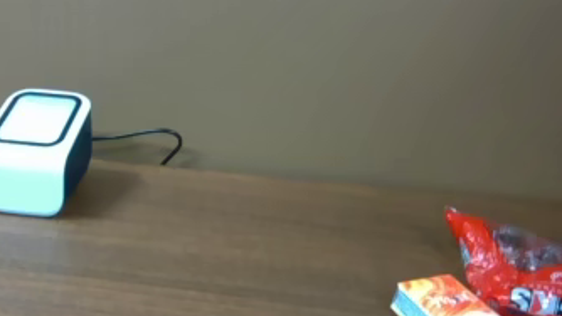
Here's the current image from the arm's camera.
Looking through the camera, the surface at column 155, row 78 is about 59.6 cm away.
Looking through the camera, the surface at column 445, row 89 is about 60.1 cm away.
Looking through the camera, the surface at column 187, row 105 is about 60.8 cm away.
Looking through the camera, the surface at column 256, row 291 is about 42.3 cm away.
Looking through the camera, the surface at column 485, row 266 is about 44.4 cm away.
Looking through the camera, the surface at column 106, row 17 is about 57.3 cm away.
